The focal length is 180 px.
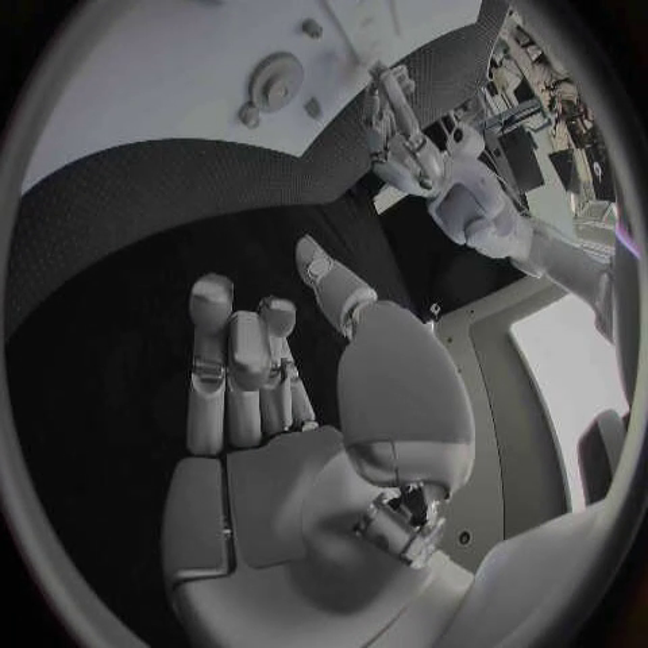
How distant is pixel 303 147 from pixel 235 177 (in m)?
0.129

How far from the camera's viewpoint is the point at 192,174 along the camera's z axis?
0.543 feet

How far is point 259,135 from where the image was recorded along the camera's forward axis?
0.608 ft

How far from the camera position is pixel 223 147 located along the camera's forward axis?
166mm

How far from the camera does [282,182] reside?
34.3cm

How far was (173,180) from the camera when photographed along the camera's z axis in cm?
14.8

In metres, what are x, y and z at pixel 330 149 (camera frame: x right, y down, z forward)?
(0.023, -0.299, 0.322)

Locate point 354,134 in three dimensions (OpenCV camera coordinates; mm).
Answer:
(76, -329, 310)

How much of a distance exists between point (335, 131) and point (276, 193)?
6.67 inches

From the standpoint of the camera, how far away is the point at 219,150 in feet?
0.542

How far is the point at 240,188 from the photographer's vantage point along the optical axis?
0.874ft

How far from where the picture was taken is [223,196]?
250mm

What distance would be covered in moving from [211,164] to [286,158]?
0.481 ft

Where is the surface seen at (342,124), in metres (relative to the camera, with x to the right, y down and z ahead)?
(0.043, -0.296, 0.261)

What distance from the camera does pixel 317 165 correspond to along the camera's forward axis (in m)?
0.362
